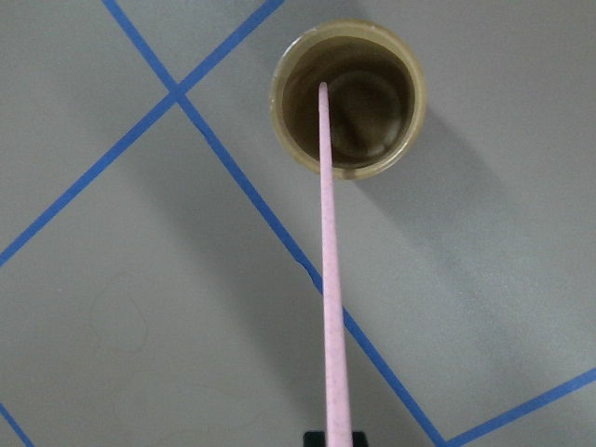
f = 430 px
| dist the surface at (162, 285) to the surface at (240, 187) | 127mm |
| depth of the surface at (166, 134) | 384mm |
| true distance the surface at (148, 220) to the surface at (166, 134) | 82mm |
